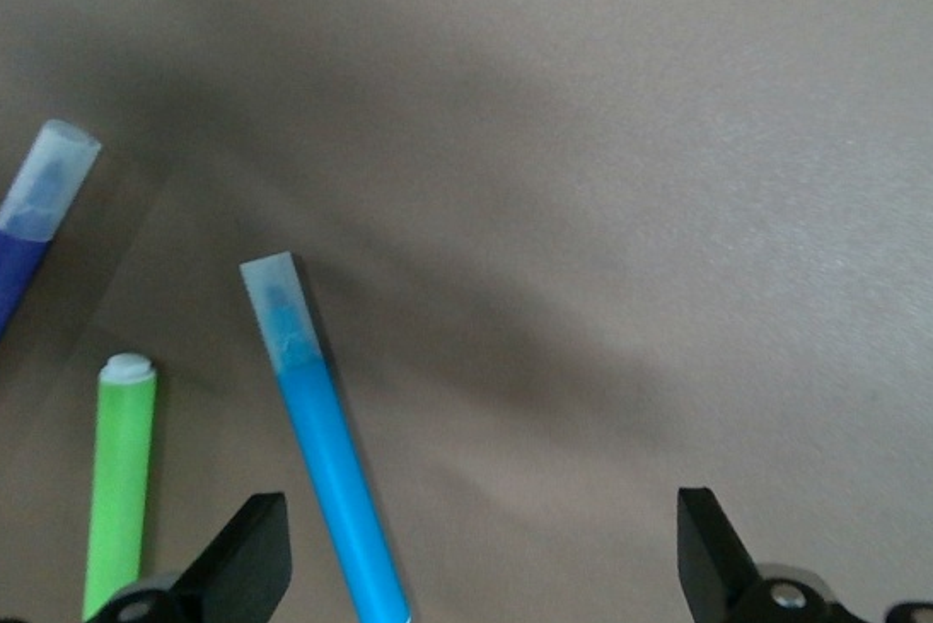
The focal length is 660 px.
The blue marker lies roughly 6.2 cm from the fingertips.
